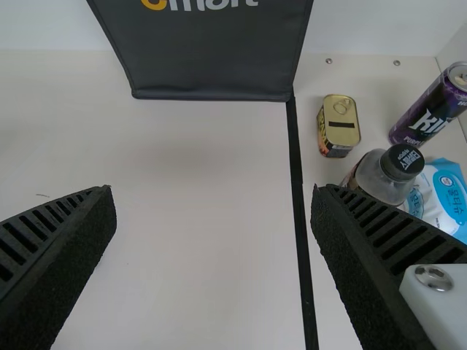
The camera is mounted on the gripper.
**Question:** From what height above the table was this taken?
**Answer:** It's 43.6 cm up.

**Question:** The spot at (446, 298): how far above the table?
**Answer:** It's 37.6 cm up.

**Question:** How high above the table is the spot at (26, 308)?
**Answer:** It's 36.7 cm up.

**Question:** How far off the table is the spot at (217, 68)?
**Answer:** It's 7.3 cm up.

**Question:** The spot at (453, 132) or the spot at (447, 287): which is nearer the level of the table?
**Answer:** The spot at (453, 132) is lower.

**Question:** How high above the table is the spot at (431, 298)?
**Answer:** It's 37.5 cm up.

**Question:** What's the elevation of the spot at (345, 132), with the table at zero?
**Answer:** Its height is 4.5 cm.

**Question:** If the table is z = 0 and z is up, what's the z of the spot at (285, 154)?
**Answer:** Its height is 0.0 cm.

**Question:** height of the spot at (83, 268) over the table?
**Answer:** Its height is 34.4 cm.

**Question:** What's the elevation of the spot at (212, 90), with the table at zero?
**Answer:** Its height is 2.1 cm.

